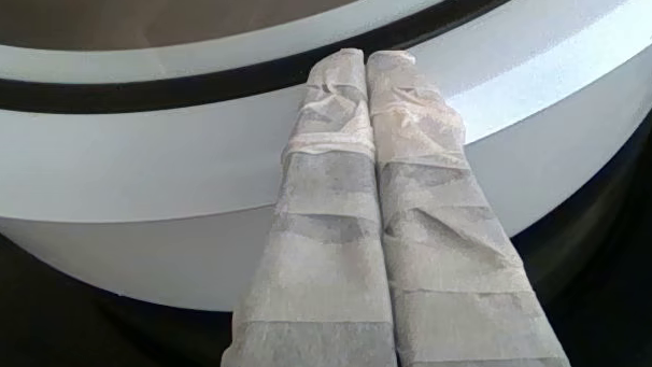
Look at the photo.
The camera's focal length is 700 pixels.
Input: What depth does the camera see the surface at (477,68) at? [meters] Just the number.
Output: 0.134
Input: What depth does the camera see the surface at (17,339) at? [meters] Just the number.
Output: 0.257
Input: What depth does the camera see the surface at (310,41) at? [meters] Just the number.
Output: 0.141
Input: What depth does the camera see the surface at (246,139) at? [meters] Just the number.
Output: 0.136
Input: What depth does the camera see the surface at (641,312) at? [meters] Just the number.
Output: 0.227
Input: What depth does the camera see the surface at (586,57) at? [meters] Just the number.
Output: 0.136
